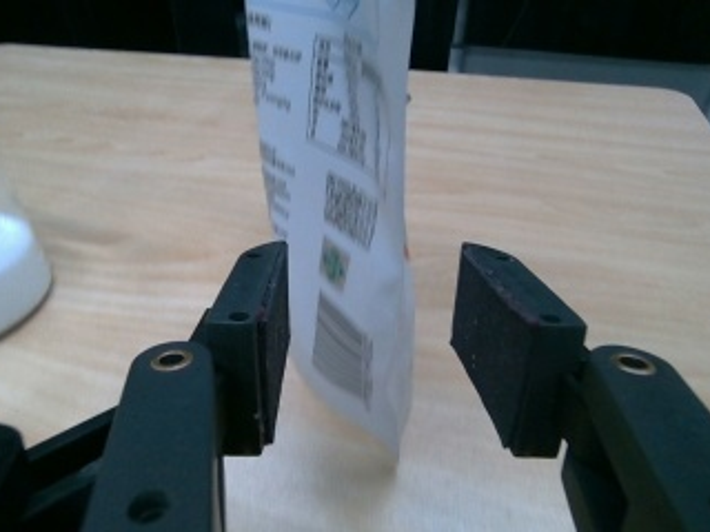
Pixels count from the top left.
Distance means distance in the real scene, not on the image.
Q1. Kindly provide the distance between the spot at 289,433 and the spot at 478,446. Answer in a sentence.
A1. It's about 0.062 m.

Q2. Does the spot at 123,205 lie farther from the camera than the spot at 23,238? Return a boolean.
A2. true

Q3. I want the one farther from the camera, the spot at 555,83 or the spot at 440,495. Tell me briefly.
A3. The spot at 555,83.

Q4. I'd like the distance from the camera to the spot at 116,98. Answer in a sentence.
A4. Its depth is about 0.432 m.

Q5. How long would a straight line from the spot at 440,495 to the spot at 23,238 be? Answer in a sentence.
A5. My estimate is 0.195 m.

